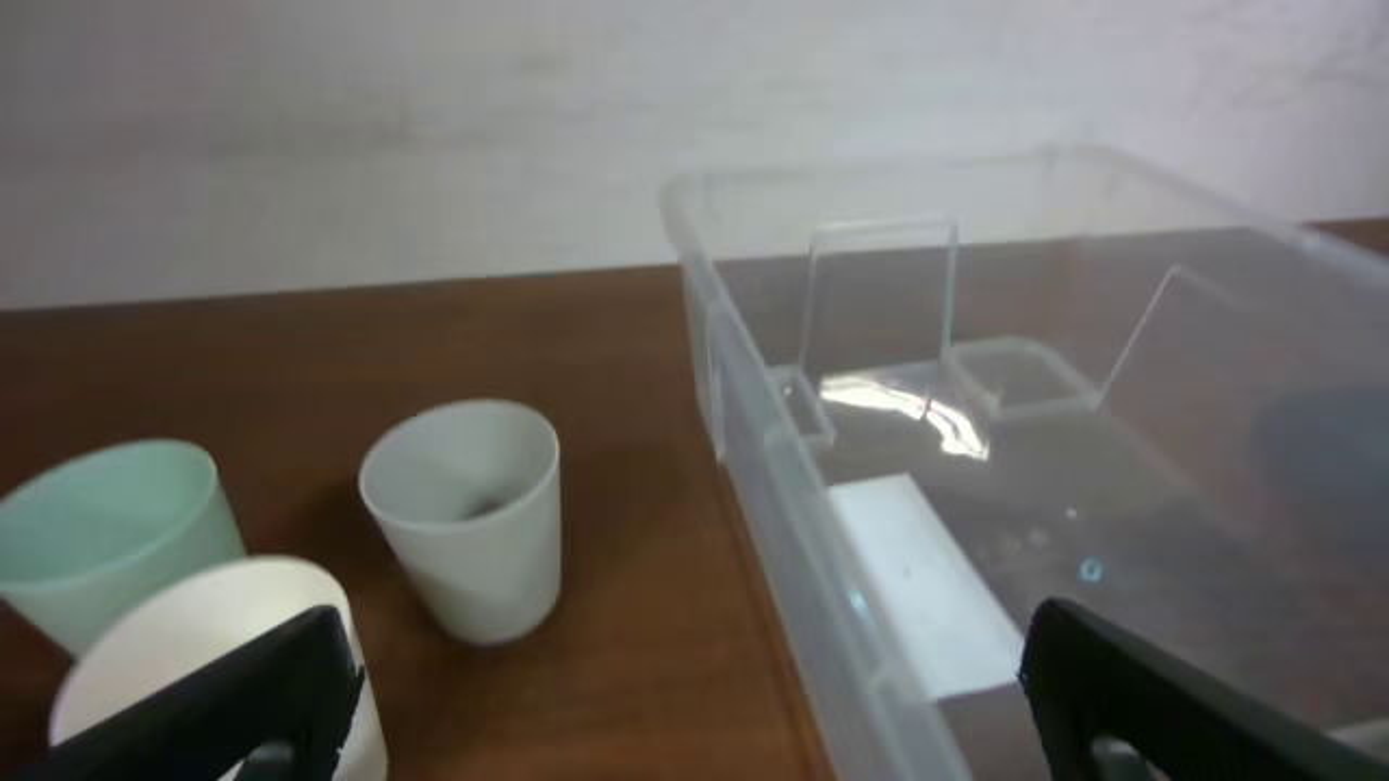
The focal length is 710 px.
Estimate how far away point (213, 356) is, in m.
0.516
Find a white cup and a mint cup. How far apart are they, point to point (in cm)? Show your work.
White cup: pixel (461, 467), depth: about 32.0 cm
Mint cup: pixel (118, 521), depth: about 29.6 cm
Offset in the image plane: about 14.0 cm
Depth offset = 32.0 - 29.6 = 2.4 cm
Distance = sqrt(offset in the image plane^2 + depth offset^2) = sqrt(14.0^2 + 2.4^2) = 14.2 cm
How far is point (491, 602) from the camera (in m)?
0.284
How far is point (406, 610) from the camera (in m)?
0.324
